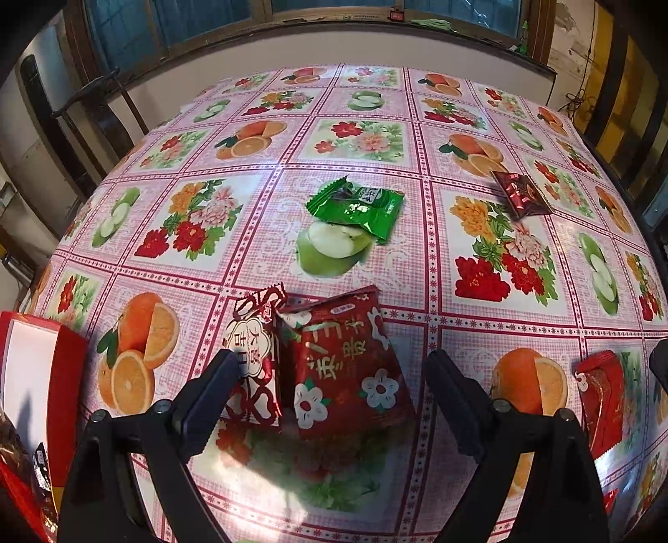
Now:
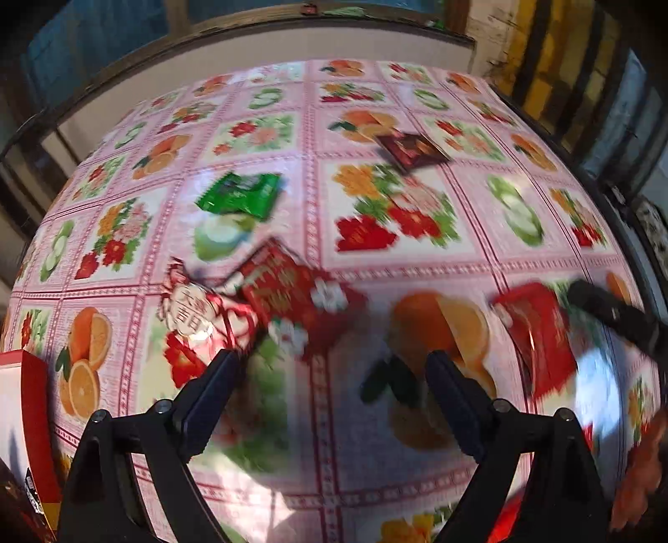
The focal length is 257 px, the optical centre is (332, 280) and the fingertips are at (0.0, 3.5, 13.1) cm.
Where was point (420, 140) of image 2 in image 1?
[527, 183]
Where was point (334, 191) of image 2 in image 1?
[452, 223]
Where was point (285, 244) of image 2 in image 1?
[406, 276]
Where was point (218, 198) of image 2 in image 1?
[332, 205]
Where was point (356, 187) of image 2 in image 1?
[473, 224]
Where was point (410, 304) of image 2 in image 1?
[513, 360]
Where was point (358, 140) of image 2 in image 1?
[469, 169]
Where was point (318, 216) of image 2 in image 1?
[438, 250]
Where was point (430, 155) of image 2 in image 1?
[536, 201]
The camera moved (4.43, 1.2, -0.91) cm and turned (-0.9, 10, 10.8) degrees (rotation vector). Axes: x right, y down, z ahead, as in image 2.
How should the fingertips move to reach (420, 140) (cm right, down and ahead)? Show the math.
In image 1: (527, 183)
Lens distortion: too large to triangulate
Estimated depth ≈ 20.7 cm
Right of the camera ≈ 8.3 cm
Down from the camera ≈ -13.3 cm
From the fingertips = (right, down, depth) - fingertips = (8.3, -13.3, 20.7) - (0.0, 3.5, 13.1) = (8.3, -16.8, 7.6) cm
Between the fingers? no
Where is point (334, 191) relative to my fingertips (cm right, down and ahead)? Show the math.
In image 1: (452, 223)
Lens distortion: too large to triangulate
Estimated depth ≈ 18.3 cm
Right of the camera ≈ 0.1 cm
Down from the camera ≈ -6.7 cm
From the fingertips = (right, down, depth) - fingertips = (0.1, -6.7, 18.3) - (0.0, 3.5, 13.1) = (0.1, -10.2, 5.2) cm
Between the fingers? no
